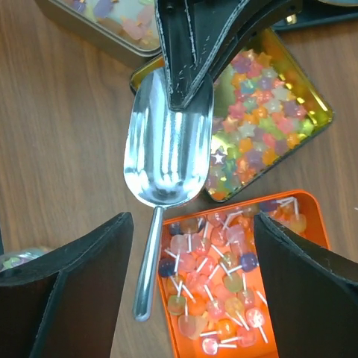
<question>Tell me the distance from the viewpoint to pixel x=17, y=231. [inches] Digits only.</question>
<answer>13.9</answer>
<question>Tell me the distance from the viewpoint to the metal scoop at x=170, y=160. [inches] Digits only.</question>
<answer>8.0</answer>
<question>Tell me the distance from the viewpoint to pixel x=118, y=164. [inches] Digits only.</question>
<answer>14.2</answer>
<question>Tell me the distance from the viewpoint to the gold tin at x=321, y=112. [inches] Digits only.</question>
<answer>13.5</answer>
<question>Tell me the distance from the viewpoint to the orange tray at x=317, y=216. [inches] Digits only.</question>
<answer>12.1</answer>
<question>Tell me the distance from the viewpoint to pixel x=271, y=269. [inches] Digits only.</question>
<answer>4.6</answer>
